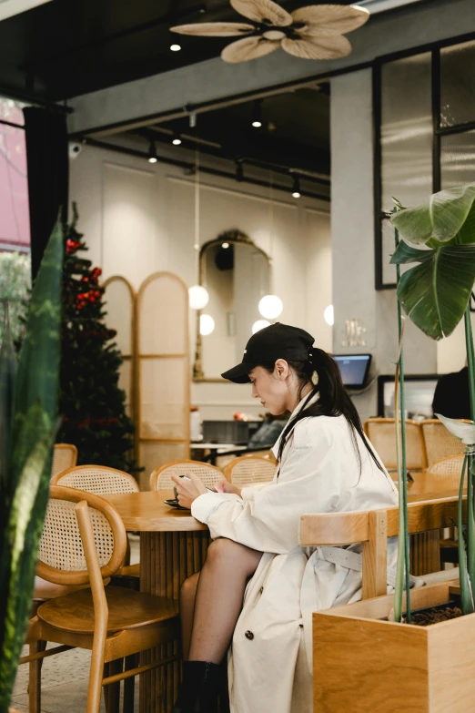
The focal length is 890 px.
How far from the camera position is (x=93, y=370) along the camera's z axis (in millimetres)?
7980

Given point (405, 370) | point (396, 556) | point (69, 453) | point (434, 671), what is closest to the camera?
point (434, 671)

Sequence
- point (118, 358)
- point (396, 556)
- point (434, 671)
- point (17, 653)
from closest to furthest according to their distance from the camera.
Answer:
point (17, 653)
point (434, 671)
point (396, 556)
point (118, 358)

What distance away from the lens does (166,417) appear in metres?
8.56

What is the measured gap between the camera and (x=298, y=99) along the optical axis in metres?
9.17

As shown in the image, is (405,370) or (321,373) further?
(405,370)

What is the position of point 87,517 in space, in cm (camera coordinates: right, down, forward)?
(-43, 46, 252)

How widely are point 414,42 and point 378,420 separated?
3.10 meters

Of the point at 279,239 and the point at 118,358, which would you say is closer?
the point at 118,358

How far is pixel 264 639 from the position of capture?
2422mm

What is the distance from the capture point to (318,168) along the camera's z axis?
447 inches

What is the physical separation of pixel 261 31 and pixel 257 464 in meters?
2.97

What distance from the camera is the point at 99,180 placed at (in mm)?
9453

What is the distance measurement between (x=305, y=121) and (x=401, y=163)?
3283 mm

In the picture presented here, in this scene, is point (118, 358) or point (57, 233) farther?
point (118, 358)

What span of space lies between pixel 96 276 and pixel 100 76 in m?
1.93

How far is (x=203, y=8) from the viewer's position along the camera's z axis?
266 inches

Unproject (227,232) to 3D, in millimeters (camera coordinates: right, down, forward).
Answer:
(-133, -1574, 11281)

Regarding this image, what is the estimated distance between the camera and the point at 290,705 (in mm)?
2371

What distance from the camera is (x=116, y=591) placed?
3.09 meters

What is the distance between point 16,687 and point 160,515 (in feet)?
5.05

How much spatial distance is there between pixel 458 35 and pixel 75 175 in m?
4.24

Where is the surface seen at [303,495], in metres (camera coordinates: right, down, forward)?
(0.19, 0.40, 2.54)
